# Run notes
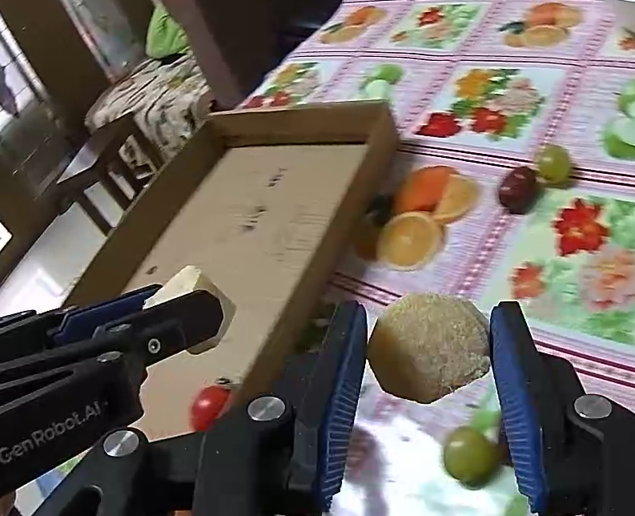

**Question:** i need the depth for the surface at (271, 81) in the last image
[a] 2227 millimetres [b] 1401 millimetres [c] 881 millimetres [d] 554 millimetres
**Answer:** [d] 554 millimetres

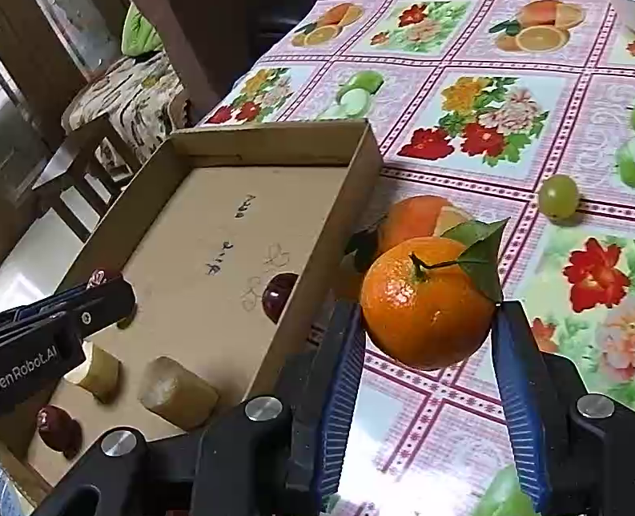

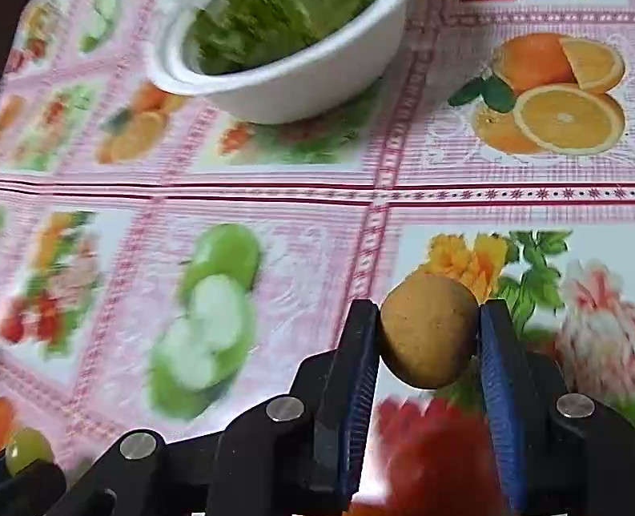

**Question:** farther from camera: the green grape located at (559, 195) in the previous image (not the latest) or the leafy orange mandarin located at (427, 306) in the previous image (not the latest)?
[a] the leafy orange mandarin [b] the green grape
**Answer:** [b] the green grape

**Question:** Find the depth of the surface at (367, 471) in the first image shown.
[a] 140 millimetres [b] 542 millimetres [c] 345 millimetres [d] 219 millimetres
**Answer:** [d] 219 millimetres

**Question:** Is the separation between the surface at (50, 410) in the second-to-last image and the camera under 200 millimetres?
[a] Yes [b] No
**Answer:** [b] No

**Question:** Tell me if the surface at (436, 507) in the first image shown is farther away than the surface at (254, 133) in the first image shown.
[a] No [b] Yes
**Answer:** [a] No

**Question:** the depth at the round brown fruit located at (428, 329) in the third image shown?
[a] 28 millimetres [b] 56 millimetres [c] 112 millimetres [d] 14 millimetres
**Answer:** [c] 112 millimetres

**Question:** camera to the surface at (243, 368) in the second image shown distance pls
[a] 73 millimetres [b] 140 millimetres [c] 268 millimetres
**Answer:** [c] 268 millimetres

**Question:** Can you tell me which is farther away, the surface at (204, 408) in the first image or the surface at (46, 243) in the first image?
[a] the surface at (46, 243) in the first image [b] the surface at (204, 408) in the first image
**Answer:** [a] the surface at (46, 243) in the first image

